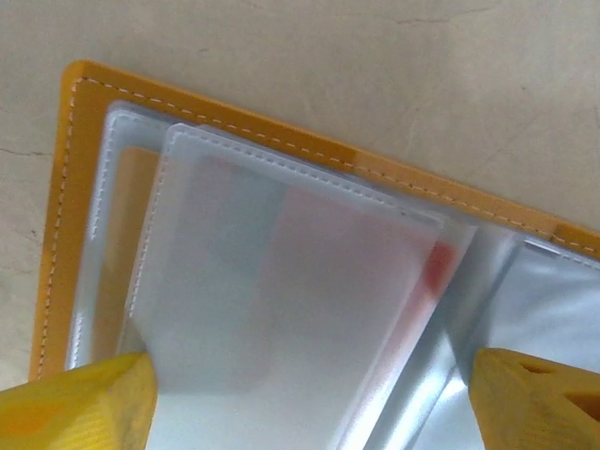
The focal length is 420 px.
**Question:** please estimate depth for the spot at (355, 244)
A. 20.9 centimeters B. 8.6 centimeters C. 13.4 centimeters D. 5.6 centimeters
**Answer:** B

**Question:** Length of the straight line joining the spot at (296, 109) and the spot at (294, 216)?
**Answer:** 2.2 centimeters

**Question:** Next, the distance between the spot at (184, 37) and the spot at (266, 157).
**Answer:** 2.9 centimeters

